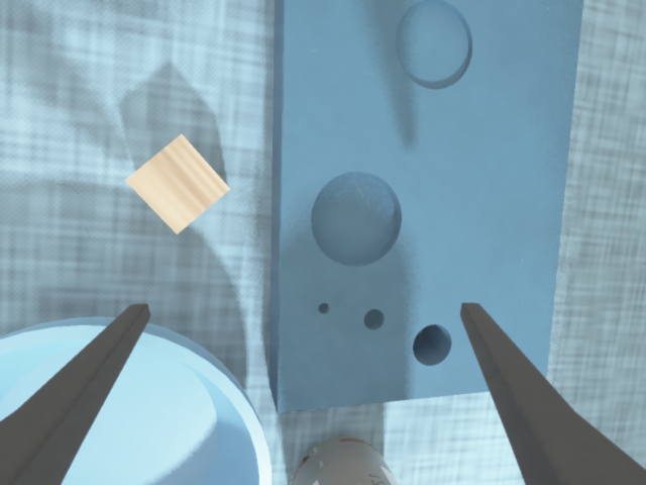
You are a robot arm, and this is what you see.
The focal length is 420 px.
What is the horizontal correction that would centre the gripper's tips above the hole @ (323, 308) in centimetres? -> 1.9 cm
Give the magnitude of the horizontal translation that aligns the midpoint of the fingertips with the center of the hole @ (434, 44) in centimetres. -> 12.1 cm
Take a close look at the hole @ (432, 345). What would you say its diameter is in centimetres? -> 2.0 cm
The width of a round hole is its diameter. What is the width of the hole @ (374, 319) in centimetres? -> 1.0 cm
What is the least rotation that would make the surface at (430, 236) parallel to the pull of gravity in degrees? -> 90 deg
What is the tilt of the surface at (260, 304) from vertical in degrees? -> 90 deg
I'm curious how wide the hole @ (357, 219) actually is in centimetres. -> 4.1 cm
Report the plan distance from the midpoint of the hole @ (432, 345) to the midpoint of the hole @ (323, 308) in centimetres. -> 5.7 cm
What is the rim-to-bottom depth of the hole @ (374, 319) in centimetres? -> 0.7 cm
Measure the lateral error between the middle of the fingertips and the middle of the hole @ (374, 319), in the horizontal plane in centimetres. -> 4.3 cm
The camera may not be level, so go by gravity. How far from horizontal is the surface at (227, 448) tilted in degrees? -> 54 deg
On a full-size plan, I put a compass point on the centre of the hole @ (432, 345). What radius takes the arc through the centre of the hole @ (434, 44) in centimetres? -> 13.4 cm
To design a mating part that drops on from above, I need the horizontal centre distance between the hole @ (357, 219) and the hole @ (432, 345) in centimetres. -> 7.1 cm
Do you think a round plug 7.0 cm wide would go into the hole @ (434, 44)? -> no
